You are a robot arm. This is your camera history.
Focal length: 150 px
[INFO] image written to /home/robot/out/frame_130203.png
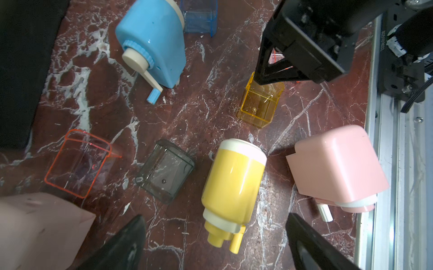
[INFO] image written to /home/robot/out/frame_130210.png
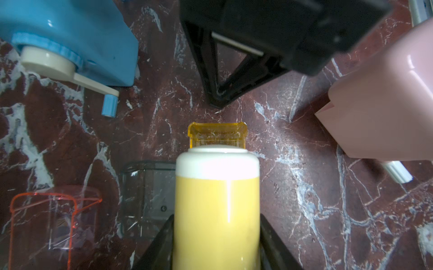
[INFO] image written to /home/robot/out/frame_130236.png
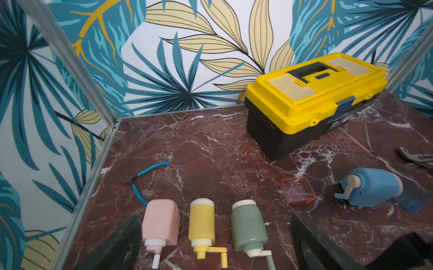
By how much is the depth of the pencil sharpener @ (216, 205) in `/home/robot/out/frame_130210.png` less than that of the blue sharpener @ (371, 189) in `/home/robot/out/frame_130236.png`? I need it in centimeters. 24.1 centimeters
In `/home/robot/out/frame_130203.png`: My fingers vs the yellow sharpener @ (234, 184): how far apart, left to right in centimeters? 1.5 centimeters to the right
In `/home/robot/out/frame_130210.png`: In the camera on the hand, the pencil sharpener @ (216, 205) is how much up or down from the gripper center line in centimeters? 3.1 centimeters up
